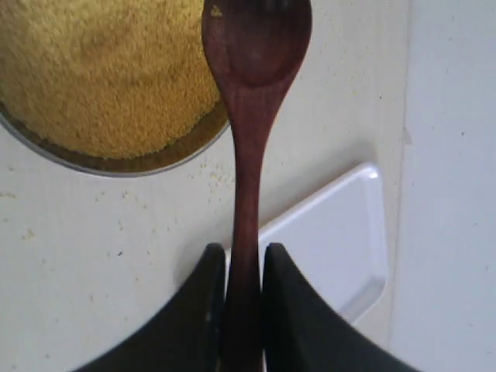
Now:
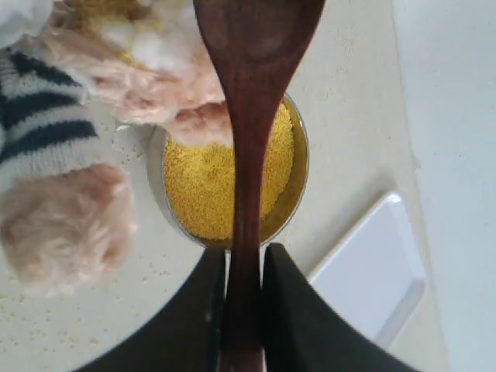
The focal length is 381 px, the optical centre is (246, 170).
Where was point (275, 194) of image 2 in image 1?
[197, 113]
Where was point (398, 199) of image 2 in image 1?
[376, 175]
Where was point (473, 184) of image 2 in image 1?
[469, 171]
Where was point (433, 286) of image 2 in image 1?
[397, 286]
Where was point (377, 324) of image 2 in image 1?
hidden
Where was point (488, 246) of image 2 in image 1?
[471, 250]
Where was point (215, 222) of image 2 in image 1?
[84, 127]
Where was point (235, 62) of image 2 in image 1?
moved
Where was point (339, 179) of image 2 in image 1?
[305, 131]
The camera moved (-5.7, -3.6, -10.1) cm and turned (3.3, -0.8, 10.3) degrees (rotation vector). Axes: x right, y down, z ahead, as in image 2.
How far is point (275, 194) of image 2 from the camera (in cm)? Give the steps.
In image 1: (197, 113)
Lens distortion: small
Without the rotation = (197, 113) rotated by (-3.3, 0.8, -10.3) degrees = (195, 144)
Disparity in x = 195 − 275 = -80 px
Pixels from centre = 195 − 246 = -51 px
Depth = (focal length × move right − pixels from centre × move ahead) / disparity = (381 × (-5.7) − (-51) × (-10.1)) / (-80) = (-2171.7 − 515.1) / (-80) = -2686.8 / (-80) = 33.6 cm
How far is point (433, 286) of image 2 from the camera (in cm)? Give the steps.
In image 1: (397, 286)
Lens distortion: small
Without the rotation = (397, 286) rotated by (-3.3, 0.8, -10.3) degrees = (427, 281)
Disparity in x = 427 − 433 = -6 px, too small to triangulate
Depth by eye ≈ 62.5 cm
